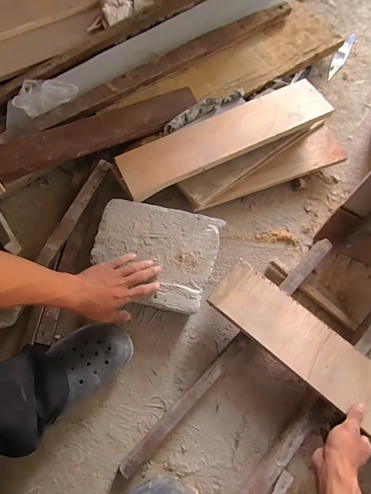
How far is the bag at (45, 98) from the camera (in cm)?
67.6
